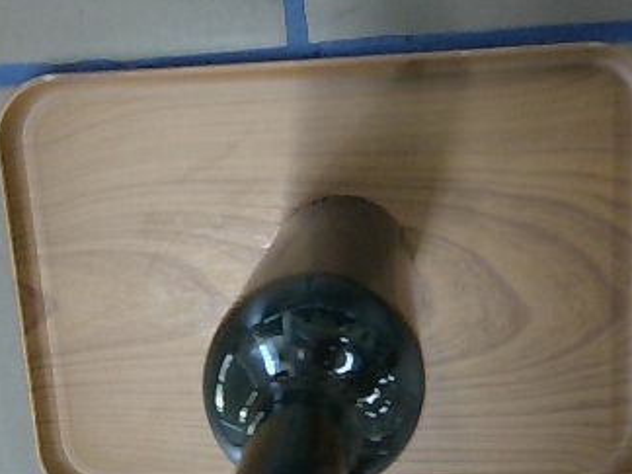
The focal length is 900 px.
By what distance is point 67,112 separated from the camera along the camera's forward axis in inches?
17.16

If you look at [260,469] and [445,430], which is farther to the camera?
[445,430]

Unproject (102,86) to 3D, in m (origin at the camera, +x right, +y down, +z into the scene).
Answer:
(-0.102, -0.072, 0.432)

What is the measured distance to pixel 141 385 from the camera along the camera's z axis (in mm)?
471

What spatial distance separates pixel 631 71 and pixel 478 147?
77 mm

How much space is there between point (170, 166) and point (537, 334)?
0.198m

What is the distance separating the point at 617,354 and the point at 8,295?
12.05 inches

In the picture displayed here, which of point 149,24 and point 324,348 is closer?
point 324,348

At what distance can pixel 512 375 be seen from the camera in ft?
1.488

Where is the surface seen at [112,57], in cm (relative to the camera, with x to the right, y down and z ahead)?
(-9.7, -8.6, 42.9)

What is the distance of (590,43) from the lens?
1.342ft

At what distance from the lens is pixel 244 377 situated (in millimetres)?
275

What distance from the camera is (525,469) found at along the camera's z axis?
0.465 m

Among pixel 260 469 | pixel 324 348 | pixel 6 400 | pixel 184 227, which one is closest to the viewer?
pixel 260 469

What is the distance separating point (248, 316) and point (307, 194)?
0.162m

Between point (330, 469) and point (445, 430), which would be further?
point (445, 430)

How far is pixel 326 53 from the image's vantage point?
0.422 metres

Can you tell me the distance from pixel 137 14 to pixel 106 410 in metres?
0.203

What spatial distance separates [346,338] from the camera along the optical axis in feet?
0.911

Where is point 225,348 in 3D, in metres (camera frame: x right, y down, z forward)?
(-0.028, 0.034, 0.283)

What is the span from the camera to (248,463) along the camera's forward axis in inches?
8.95

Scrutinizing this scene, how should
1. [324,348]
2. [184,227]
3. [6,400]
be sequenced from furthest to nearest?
[6,400] > [184,227] > [324,348]

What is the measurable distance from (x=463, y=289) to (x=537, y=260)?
0.038 metres
